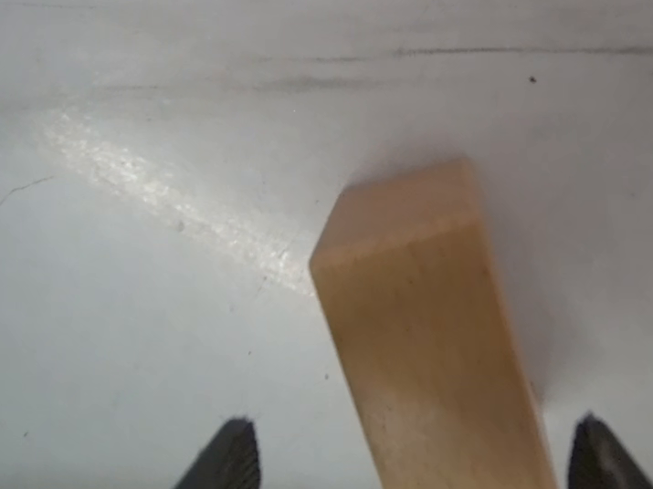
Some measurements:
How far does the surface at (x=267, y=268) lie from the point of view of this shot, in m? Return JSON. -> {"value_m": 0.141}
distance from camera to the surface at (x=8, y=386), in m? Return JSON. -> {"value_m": 0.165}
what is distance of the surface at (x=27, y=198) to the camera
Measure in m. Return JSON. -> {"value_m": 0.145}
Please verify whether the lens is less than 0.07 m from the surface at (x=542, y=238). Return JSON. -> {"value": false}
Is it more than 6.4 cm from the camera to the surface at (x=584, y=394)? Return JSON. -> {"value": true}
